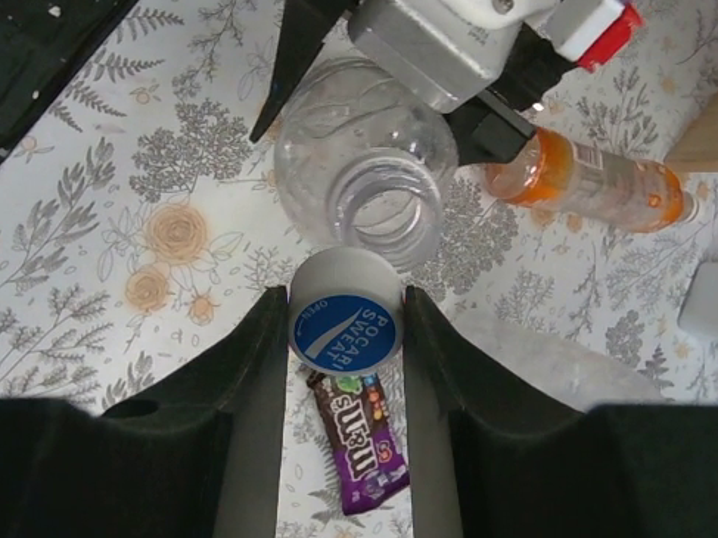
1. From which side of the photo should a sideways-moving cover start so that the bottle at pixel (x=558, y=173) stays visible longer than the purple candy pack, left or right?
Left.
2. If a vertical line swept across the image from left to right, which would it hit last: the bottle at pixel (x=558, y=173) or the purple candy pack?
The bottle.
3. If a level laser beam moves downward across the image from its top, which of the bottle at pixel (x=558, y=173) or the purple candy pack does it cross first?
The bottle.
